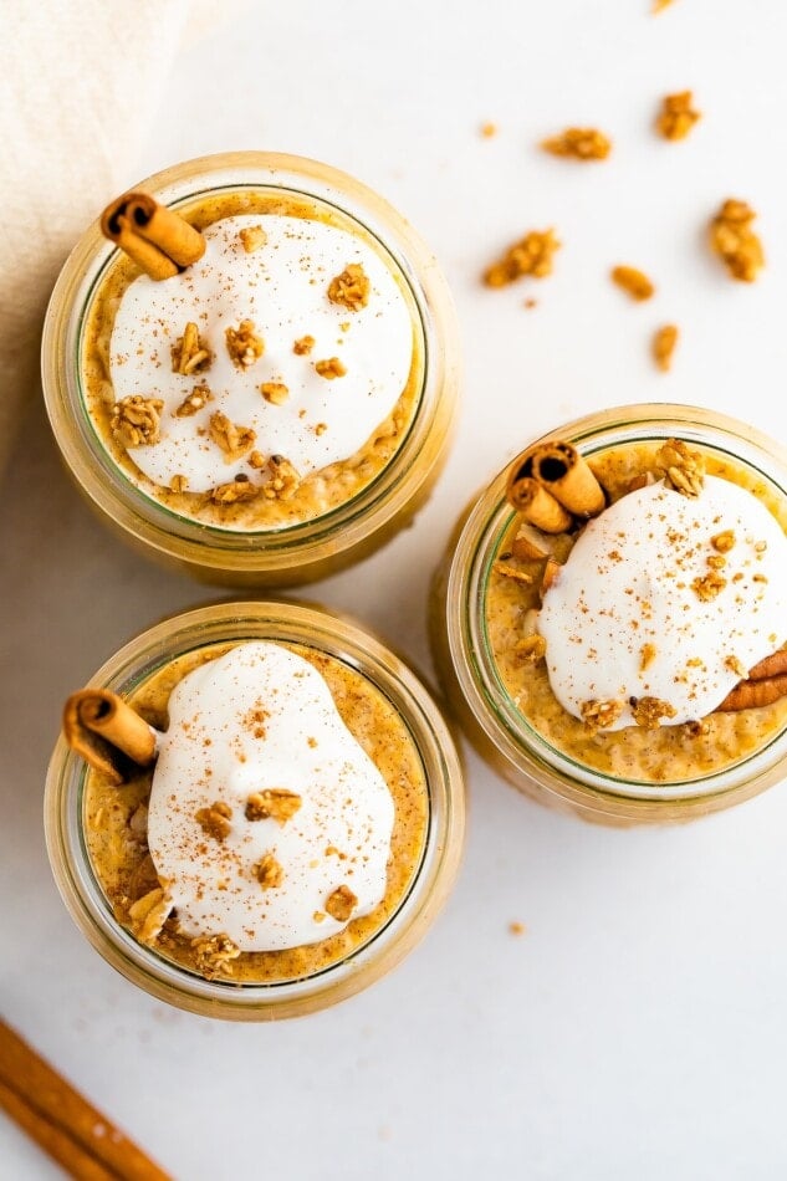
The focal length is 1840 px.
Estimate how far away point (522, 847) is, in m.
0.444
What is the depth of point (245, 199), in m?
0.398
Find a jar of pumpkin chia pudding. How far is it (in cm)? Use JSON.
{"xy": [251, 368], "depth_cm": 37.4}
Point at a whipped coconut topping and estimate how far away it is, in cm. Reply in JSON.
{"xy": [250, 758], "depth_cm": 37.5}
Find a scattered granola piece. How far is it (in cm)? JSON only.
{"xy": [737, 240], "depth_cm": 44.4}
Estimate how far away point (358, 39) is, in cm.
44.4
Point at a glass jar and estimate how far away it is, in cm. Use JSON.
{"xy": [348, 514], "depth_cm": 39.3}
